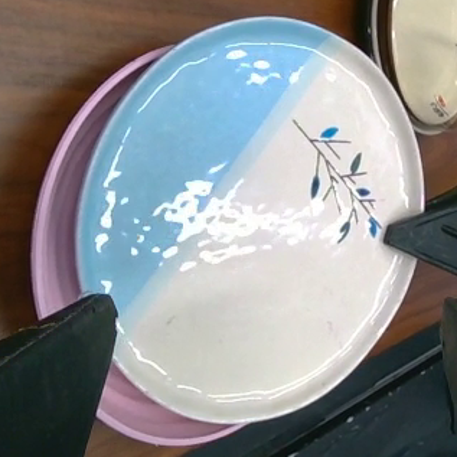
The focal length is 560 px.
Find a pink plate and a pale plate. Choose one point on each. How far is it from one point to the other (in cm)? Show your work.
Pink plate: at (127, 408), depth: about 24.5 cm
Pale plate: at (255, 163), depth: about 28.2 cm
Gap across the image: about 12.2 cm
Depth gap = 28.2 - 24.5 = 3.7 cm
Total distance = sqrt(gap across the image^2 + depth gap^2) = sqrt(12.2^2 + 3.7^2) = 12.7 cm
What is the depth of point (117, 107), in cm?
21.9
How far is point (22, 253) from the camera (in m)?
0.234
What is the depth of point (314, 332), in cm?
31.6
